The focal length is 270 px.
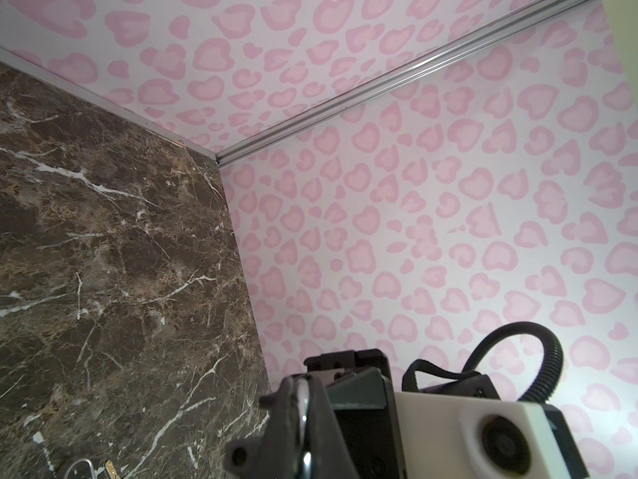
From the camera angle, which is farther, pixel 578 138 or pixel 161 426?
pixel 578 138

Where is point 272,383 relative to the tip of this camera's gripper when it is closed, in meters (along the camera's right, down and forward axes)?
(-0.133, 0.347, 0.694)

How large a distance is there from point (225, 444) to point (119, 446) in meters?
0.222

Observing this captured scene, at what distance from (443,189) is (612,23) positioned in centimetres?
43.4

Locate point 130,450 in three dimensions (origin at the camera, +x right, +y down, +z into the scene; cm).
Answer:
(-24.5, 25.6, 32.9)

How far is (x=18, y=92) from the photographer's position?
1.003 ft

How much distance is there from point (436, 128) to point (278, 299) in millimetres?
595

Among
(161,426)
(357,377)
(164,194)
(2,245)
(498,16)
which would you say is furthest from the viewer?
(498,16)

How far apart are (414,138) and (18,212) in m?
0.741

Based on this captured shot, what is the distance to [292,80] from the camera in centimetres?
57.9

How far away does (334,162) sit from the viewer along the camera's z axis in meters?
0.737

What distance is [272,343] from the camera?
30.92 inches

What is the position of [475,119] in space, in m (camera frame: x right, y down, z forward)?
(0.367, -0.266, 0.664)

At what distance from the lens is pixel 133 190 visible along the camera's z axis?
0.436m

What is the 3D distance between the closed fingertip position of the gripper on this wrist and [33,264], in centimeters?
36.7

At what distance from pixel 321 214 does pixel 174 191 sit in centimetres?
37.4

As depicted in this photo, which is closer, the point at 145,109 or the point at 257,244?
the point at 145,109

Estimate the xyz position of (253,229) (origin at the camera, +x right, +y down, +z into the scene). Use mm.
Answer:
(-199, -27, 791)

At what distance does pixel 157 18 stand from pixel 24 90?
191 millimetres

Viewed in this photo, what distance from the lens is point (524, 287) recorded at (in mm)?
656

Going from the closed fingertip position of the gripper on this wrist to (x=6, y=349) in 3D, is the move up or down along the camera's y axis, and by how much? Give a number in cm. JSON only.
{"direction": "down", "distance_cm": 5.1}

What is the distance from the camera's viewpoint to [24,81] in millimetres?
315

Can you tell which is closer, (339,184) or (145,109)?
(145,109)

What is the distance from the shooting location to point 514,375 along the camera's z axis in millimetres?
661

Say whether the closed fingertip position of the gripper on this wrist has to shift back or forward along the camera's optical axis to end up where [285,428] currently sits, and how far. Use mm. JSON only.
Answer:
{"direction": "back", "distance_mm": 25}

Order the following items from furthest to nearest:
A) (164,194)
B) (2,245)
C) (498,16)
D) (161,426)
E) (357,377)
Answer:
(498,16), (164,194), (161,426), (2,245), (357,377)

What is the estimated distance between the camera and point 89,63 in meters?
0.377
